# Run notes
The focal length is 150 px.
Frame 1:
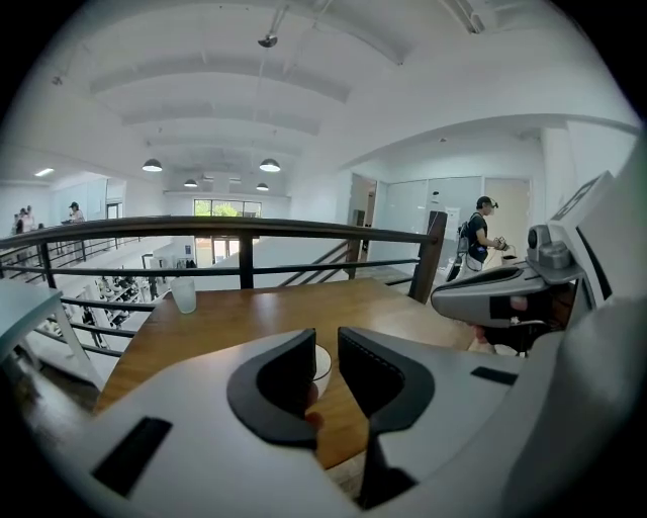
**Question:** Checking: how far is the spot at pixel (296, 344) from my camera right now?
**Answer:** The depth is 77 millimeters.

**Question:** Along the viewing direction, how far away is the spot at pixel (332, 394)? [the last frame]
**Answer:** Estimated at 229 millimeters.

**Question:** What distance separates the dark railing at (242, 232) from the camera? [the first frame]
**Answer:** Around 574 millimeters.

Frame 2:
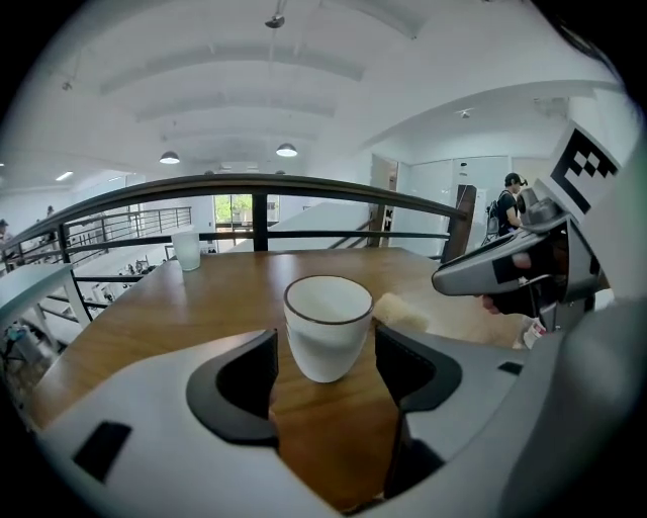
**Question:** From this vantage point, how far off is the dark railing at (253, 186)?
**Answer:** The depth is 505 millimeters.

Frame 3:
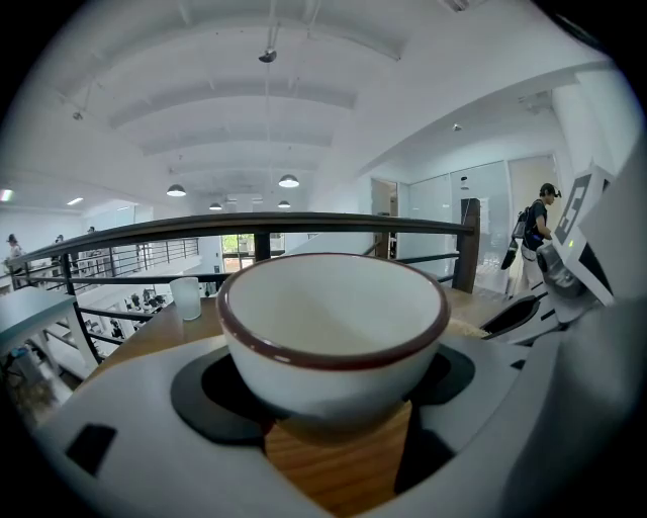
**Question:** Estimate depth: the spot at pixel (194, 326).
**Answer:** Estimated at 278 millimeters.

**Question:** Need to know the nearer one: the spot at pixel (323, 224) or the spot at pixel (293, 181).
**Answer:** Pretty sure it's the spot at pixel (323, 224).

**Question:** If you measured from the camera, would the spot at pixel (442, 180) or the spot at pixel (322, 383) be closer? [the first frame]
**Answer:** the spot at pixel (322, 383)

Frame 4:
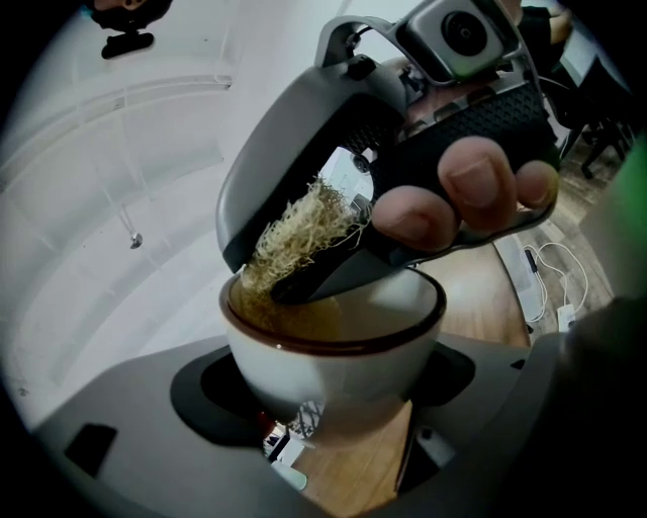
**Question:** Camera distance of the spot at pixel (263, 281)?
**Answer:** Looks like 75 millimeters.

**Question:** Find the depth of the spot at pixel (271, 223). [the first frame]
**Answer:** Approximately 616 millimeters.

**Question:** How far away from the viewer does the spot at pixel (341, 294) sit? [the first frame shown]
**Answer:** About 634 millimeters.

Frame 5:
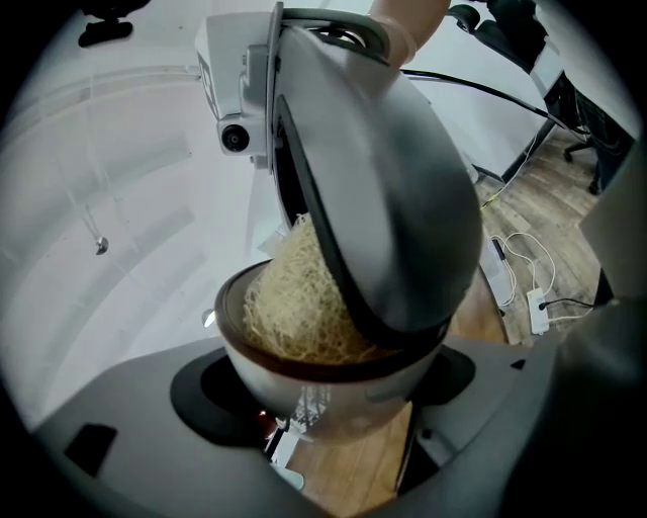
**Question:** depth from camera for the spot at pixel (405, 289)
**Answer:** Estimated at 40 millimeters.

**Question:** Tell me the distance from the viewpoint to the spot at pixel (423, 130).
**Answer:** That's 31 millimeters.

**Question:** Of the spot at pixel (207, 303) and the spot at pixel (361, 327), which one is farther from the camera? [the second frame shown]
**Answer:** Probably the spot at pixel (207, 303).

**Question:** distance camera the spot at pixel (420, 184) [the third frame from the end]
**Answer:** Close to 3383 millimeters.

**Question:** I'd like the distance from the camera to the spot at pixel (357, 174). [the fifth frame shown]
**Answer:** That's 38 millimeters.

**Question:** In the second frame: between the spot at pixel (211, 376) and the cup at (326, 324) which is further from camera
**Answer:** The farther one is the cup at (326, 324).

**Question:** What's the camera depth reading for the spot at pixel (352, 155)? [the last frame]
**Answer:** Somewhere near 37 millimeters.

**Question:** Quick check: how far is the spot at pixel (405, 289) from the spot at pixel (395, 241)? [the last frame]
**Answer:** It comes to 14 millimeters.

